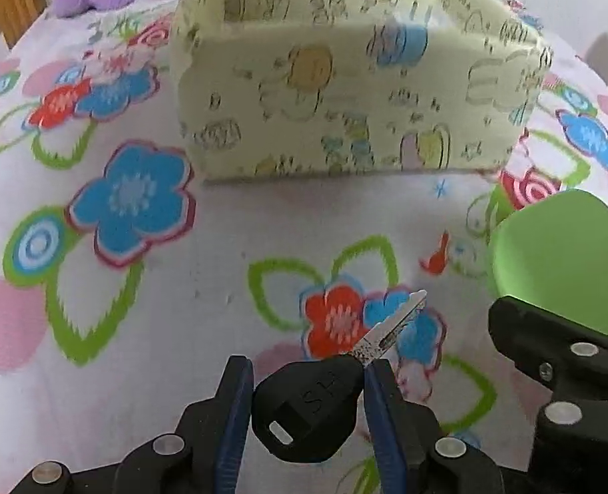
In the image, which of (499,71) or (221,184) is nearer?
(499,71)

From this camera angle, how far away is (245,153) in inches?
8.44

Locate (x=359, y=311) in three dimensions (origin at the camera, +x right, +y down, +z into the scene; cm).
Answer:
(2.7, 3.1, 19.3)

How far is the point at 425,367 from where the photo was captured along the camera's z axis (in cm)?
17.8

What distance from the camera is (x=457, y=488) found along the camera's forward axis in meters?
0.064

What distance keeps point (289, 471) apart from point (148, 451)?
0.096 m

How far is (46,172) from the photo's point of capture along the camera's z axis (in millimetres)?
241

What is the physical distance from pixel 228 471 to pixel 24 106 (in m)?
0.360

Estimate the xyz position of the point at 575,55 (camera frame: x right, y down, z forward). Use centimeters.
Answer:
(34.7, -25.0, 39.9)

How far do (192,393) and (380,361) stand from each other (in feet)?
0.307

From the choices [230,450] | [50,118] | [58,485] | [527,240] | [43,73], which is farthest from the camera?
[43,73]

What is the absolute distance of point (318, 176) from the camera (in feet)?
0.787

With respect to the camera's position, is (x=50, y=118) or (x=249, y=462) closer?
(x=249, y=462)

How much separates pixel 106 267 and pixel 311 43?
0.152 m

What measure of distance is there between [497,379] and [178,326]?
155 millimetres

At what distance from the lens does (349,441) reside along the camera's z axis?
158 mm

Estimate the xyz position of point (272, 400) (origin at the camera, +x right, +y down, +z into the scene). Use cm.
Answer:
(-0.9, 4.5, 11.5)

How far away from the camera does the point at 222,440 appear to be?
0.263 feet

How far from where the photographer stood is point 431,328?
0.620 feet

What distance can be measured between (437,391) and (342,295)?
0.064m

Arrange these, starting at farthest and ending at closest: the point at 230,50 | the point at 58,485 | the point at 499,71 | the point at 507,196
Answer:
the point at 507,196 > the point at 499,71 > the point at 230,50 > the point at 58,485

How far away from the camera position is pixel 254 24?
0.154 meters
